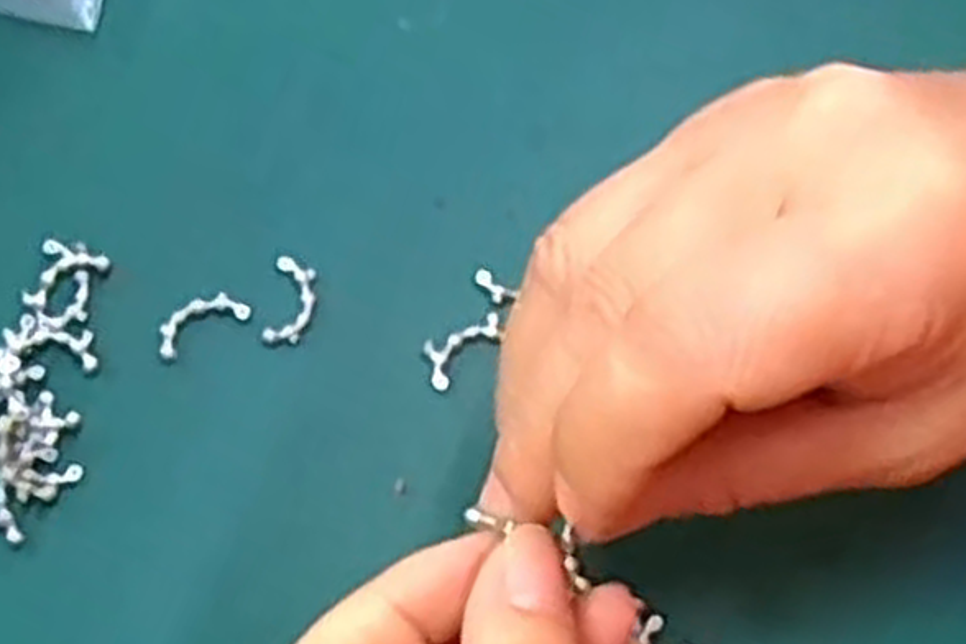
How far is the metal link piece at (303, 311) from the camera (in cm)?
30.0
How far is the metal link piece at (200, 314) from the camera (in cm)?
29.9
